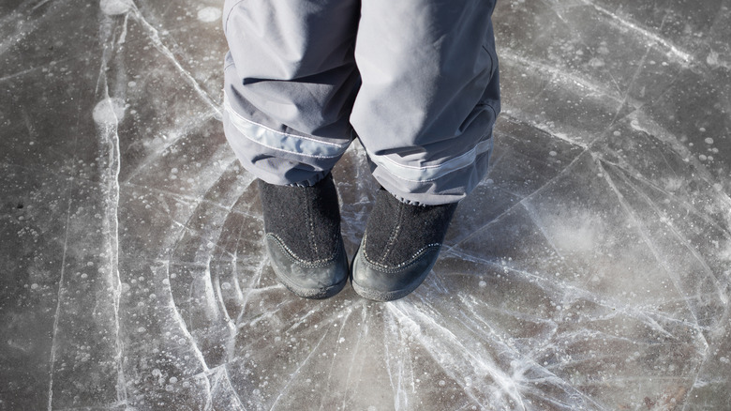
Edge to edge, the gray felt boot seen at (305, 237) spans 8.0 centimetres.
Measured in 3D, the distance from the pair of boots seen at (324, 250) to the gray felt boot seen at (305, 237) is 2.5 centimetres.
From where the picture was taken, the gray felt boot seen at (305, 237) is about 102.3 centimetres away.
